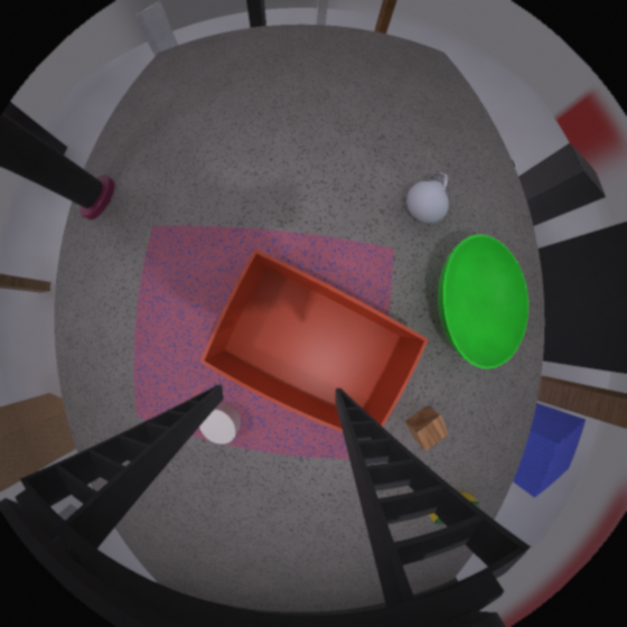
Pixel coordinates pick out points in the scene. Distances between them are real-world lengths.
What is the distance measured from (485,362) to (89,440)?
2.325 feet

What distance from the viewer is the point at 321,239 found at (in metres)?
0.280

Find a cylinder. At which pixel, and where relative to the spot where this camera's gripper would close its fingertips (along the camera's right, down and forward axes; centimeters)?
[222, 424], offset (-9.1, 9.1, 12.4)

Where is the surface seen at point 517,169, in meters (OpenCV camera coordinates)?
(1.725, -1.214, 1.113)

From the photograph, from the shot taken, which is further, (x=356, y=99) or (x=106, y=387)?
(x=356, y=99)

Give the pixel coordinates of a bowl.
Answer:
[483,301]

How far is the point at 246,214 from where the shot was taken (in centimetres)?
27.6

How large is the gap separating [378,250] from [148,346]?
1.128 feet

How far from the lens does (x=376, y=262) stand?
0.282 m

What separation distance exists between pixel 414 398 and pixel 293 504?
0.246 metres

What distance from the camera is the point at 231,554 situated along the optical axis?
258mm

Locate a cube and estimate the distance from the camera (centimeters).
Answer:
[427, 428], 24.2 centimeters

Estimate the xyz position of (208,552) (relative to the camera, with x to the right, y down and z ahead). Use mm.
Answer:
(-219, 500, 255)

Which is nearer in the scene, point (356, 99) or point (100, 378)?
point (100, 378)

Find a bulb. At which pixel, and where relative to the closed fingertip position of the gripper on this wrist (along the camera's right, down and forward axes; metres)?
(429, 199), offset (0.161, -0.183, 0.116)

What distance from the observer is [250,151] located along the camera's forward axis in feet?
0.913

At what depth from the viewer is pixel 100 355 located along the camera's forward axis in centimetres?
25.9

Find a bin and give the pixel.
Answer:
(310, 344)

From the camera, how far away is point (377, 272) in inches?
11.10

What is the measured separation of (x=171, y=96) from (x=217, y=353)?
0.563m

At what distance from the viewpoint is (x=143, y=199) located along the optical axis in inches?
10.58
